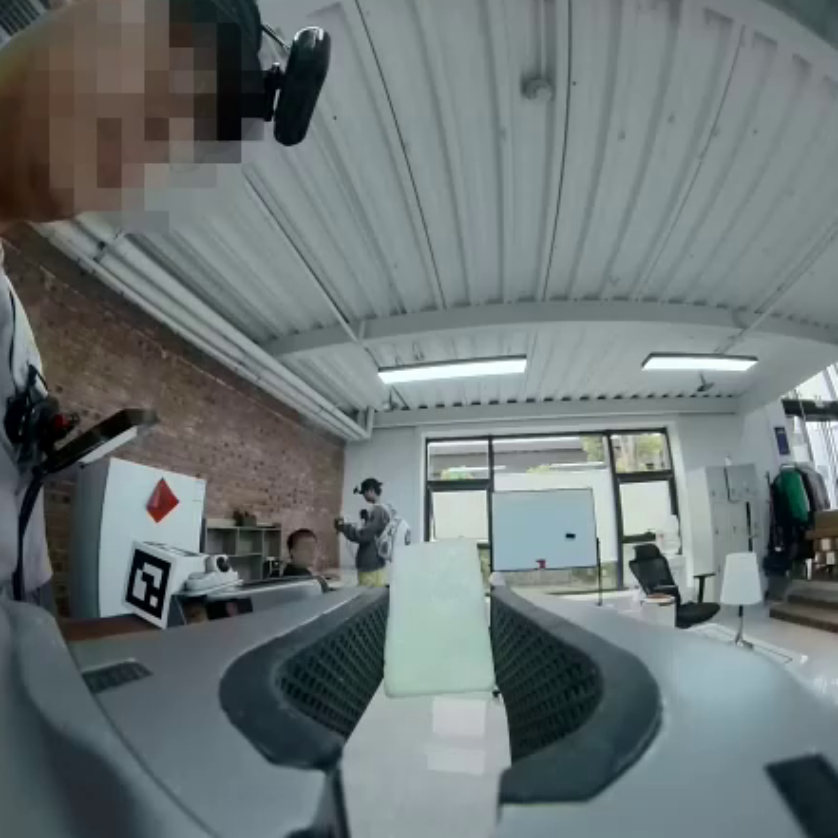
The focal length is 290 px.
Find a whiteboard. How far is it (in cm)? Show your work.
Position in the image: (538, 527)
Edge pixels: (542, 491), (545, 567)
Size in pixels = √((545 - 542)² + (567 - 491)²) = 76 px
True size ≈ 84.6 cm
Distance from the camera = focal length × true size / size in pixels = 290 × 84.6 / 76 = 322.8 cm
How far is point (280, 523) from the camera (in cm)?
260.4
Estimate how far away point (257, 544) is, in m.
2.21
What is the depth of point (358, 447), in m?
4.08
